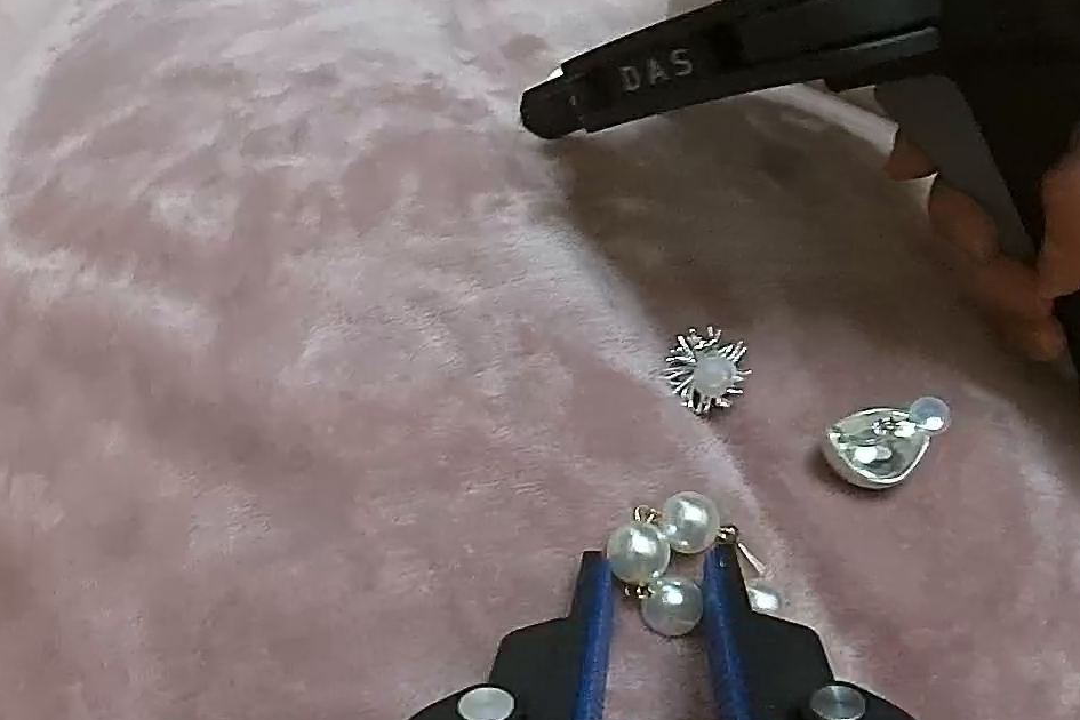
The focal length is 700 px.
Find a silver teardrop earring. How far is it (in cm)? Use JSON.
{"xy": [874, 453], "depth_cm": 14.7}
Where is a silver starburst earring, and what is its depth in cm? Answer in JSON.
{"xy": [709, 370], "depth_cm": 16.0}
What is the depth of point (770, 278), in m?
0.18
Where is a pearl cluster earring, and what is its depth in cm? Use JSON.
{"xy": [677, 561], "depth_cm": 12.4}
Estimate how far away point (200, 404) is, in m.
0.11
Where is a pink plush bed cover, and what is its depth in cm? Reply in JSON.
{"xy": [183, 253], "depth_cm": 13.2}
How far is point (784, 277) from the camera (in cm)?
18.4
